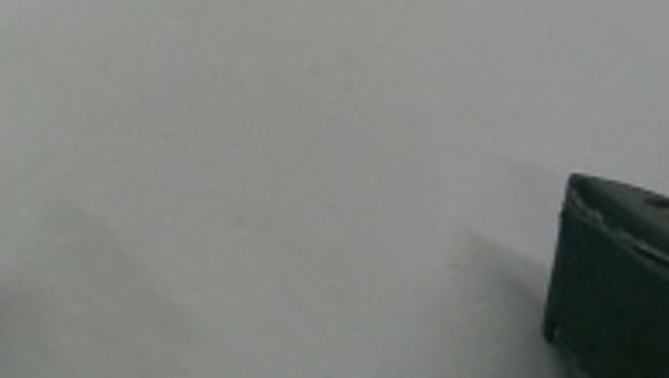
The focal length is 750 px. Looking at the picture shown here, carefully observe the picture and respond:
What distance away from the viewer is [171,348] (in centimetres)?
12.4

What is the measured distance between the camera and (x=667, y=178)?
154mm

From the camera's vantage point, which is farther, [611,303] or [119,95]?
[119,95]

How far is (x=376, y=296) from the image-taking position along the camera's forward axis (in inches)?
5.28

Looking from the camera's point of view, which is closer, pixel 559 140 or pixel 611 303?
pixel 611 303

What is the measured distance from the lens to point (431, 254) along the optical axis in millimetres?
139

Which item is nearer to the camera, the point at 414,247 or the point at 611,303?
the point at 611,303

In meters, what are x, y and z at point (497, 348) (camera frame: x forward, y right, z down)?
(0.135, 0.027, 0.027)

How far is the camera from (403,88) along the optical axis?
0.493 feet

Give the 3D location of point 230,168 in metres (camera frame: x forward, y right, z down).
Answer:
(0.137, -0.019, -0.004)

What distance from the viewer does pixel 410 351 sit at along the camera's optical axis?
5.21 inches

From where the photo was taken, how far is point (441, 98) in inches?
5.95

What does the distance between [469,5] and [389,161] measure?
0.040 metres

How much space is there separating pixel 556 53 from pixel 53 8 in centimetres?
10.1

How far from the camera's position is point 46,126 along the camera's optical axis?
0.434 ft

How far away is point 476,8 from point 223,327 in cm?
8.3

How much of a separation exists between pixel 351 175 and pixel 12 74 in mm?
67

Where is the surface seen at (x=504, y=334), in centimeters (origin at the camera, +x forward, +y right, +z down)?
(13.6, 2.8, 2.5)

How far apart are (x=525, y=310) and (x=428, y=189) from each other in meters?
0.027

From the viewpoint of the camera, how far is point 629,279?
3.67 inches

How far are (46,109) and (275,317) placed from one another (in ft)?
0.186
